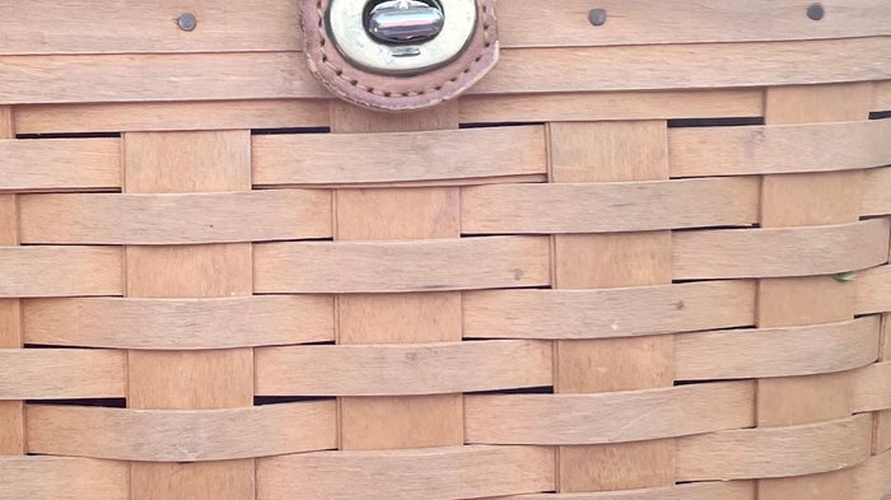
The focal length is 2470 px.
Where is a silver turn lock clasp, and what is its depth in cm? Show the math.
Location: (401, 17)
Opposite edges: (325, 23), (474, 12)
Span in the image = √((474 − 325)² + (23 − 12)²) = 149 px
Real span ≈ 2.9 cm
Distance = focal length × real span ÷ span in the image = 2470 × 2.9 ÷ 149 = 48.1 cm
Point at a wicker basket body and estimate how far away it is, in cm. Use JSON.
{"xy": [365, 354], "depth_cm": 48.9}
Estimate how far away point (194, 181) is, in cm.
48.5
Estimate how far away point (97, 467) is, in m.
0.490
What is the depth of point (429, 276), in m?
0.489
